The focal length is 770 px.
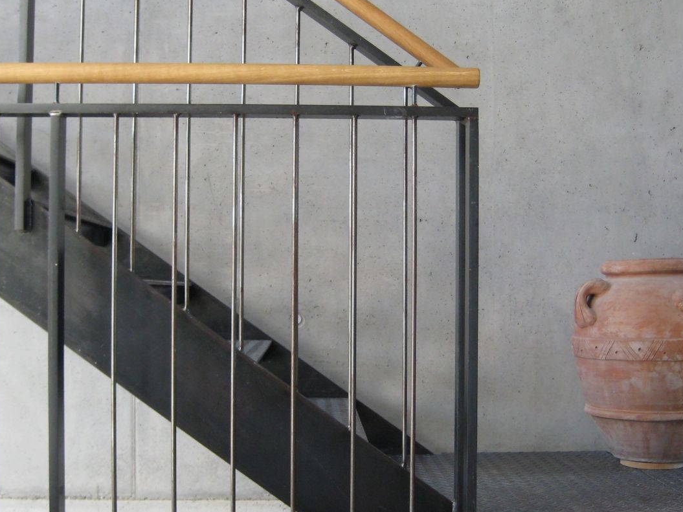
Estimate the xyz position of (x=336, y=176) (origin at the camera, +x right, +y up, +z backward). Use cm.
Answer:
(-2, 36, -346)

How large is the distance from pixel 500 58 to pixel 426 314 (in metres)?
1.22

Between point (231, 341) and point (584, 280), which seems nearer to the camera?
point (231, 341)

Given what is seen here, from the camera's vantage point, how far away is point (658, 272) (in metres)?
3.03

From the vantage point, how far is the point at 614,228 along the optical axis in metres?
3.53

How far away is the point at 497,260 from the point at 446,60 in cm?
170

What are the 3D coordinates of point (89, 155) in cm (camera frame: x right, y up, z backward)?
(-112, 44, -346)

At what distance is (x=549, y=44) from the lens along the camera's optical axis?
3.55 m

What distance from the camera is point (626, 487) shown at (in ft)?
8.83

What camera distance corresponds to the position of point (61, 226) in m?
1.87

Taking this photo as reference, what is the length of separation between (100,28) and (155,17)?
0.25 m

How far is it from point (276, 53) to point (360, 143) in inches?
21.8

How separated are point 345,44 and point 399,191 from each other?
71 centimetres

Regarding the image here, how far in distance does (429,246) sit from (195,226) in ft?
3.46

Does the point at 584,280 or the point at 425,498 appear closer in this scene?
the point at 425,498

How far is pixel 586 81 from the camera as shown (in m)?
3.55

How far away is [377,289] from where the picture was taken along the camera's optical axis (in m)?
3.45

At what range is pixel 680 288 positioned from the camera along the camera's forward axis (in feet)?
9.74

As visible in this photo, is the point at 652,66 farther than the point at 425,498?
Yes

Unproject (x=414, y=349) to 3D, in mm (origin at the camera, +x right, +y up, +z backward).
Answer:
(178, -230, -1875)

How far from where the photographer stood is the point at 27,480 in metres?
3.32
